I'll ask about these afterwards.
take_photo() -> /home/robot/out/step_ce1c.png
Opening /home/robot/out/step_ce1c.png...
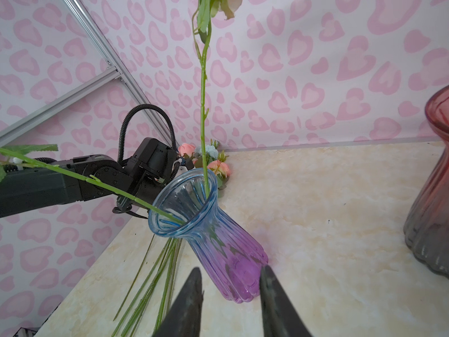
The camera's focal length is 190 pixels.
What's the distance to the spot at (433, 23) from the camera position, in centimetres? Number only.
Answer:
29.9
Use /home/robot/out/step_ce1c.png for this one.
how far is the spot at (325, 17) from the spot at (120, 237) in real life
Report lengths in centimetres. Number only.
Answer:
79.5
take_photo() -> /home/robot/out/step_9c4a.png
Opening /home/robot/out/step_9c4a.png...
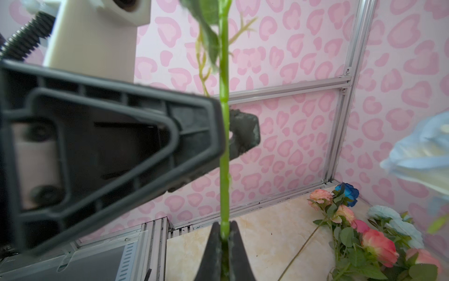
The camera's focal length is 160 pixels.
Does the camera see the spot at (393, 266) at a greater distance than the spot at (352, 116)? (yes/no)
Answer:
No.
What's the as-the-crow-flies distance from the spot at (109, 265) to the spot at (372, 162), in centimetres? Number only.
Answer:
91.5
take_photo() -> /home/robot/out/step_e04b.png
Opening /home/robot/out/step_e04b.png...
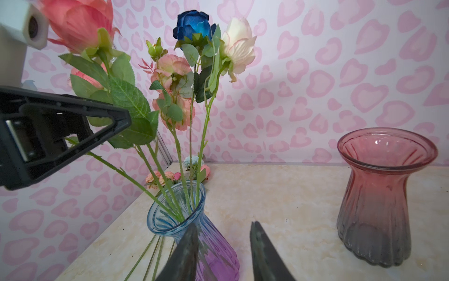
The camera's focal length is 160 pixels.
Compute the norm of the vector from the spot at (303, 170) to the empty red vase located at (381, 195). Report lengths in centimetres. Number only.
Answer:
30.5
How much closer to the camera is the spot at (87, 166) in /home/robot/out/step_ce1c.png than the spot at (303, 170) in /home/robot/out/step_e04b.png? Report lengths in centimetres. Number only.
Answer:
23.7
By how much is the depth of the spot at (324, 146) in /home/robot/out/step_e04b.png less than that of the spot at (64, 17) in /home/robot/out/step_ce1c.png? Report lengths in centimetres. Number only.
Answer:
10.0
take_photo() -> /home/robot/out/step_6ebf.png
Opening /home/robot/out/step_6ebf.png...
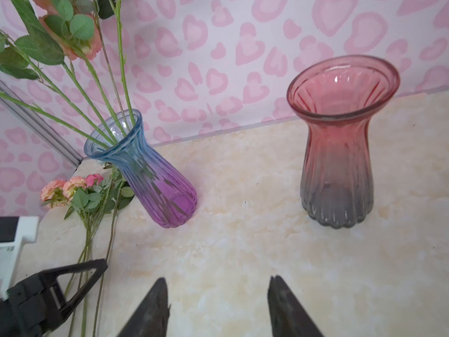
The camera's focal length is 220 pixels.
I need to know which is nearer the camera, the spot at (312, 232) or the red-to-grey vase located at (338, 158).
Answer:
red-to-grey vase located at (338, 158)
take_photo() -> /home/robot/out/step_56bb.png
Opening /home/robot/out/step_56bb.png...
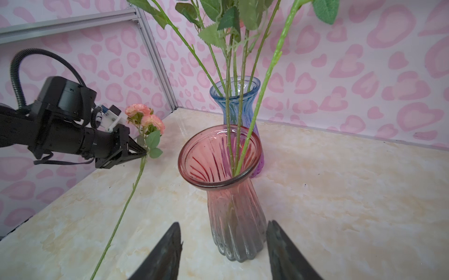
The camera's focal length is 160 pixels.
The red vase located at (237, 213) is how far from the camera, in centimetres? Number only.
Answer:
20.9
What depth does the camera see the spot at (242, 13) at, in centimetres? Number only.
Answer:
15.9
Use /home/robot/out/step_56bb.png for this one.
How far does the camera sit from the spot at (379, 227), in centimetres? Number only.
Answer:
27.9
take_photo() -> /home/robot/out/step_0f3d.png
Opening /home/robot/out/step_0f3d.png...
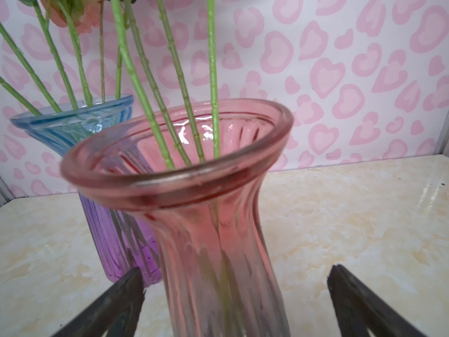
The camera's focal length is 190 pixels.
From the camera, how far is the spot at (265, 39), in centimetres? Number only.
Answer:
38.0
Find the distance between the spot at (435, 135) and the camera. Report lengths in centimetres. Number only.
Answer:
43.0
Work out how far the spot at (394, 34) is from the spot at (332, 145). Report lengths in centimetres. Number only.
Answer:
23.0
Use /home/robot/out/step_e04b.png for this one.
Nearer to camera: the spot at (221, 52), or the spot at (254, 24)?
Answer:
spot at (221, 52)
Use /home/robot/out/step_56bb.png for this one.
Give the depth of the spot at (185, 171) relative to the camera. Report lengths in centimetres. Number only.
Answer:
17.2
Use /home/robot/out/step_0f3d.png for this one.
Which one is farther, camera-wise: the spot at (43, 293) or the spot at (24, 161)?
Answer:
spot at (24, 161)
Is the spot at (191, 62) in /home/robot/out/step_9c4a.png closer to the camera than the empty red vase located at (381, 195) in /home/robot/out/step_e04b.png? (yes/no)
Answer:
No.
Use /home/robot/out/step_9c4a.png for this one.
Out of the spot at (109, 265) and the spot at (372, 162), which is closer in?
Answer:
spot at (109, 265)
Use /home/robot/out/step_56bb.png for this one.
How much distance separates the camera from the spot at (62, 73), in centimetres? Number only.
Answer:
51.2
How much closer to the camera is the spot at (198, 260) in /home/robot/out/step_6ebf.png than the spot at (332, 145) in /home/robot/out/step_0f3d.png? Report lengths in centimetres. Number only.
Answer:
6.9
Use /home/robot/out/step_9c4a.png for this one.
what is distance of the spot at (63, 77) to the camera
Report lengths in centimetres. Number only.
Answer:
5.1
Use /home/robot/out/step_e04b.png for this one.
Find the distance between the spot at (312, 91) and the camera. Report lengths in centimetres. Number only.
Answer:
46.4
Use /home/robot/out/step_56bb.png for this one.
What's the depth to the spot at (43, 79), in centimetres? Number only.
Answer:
48.0
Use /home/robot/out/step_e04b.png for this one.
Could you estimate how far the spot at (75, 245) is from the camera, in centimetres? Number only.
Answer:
60.1
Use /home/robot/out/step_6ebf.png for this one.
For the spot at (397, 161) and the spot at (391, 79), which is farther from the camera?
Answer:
spot at (397, 161)
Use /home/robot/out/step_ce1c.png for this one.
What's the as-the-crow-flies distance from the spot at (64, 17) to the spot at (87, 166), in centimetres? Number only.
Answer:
64.3
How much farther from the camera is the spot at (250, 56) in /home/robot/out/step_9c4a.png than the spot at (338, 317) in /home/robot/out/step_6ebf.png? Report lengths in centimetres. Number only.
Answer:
19.2
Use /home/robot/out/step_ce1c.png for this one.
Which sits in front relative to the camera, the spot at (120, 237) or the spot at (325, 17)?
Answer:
spot at (325, 17)
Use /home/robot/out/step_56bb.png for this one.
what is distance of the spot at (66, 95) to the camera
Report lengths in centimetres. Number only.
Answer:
27.8
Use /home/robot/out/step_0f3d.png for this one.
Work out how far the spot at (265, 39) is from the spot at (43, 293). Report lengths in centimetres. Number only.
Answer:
54.1
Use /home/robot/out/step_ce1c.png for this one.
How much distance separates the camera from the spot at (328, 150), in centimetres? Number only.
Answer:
48.2
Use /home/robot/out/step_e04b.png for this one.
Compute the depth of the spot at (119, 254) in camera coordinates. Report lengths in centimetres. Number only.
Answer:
48.6
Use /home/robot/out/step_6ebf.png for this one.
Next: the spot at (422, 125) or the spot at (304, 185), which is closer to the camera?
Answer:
spot at (304, 185)
